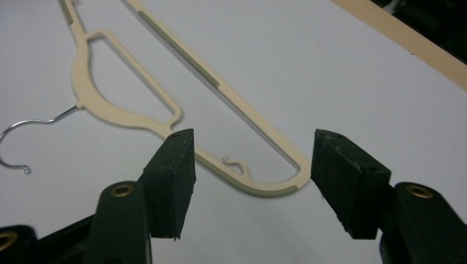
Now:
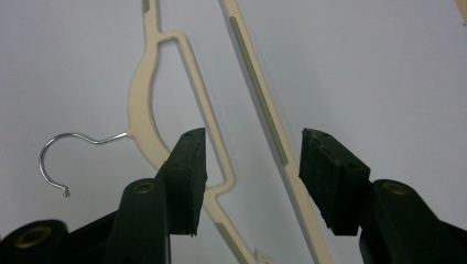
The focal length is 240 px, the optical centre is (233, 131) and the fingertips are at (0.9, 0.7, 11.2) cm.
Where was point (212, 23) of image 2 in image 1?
[126, 19]
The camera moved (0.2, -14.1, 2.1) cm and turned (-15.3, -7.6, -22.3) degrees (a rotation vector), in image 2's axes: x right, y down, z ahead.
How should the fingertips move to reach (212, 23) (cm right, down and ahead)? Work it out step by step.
Match in image 1: (126, 19)
Lens distortion: small
With the camera's turn undone = (126, 19) rotated by (15.3, 7.6, 22.3) degrees = (215, -98)
Disparity in y = -98 − 23 = -121 px
Pixels from centre = -98 − 131 = -229 px
Depth = (focal length × move down − pixels from centre × move ahead) ÷ disparity = (240 × (-14.1) − (-229) × 2.1) ÷ (-121) = (-3384 − (-480.9)) ÷ (-121) = -2903.1 ÷ (-121) = 24.0 cm
Right of the camera = (x − centre x) × depth ÷ focal length = (212 − 233) × 24.0 ÷ 240 = -2.1 cm
Down from the camera = (y − centre y) × depth ÷ focal length = (23 − 131) × 24.0 ÷ 240 = -10.8 cm
Offset = (right, down, depth) − fingertips = (-2.1, -10.8, 24.0) − (0.9, 0.7, 11.2) = (-3.0, -11.5, 12.8) cm
Between the fingers? no
